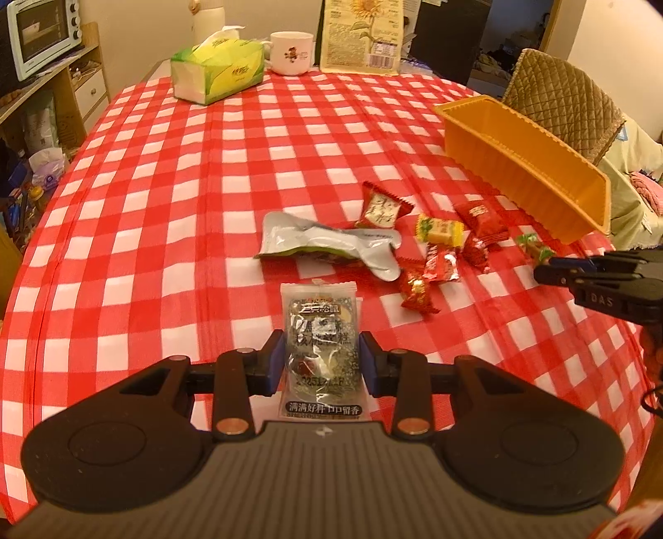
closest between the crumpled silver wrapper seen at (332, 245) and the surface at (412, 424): surface at (412, 424)
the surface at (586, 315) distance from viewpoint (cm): 24.6
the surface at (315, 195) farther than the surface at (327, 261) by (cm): 5.4
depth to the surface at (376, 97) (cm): 49.1
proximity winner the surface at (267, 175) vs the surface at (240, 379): surface at (240, 379)
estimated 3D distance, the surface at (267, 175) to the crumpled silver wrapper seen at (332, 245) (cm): 13.2
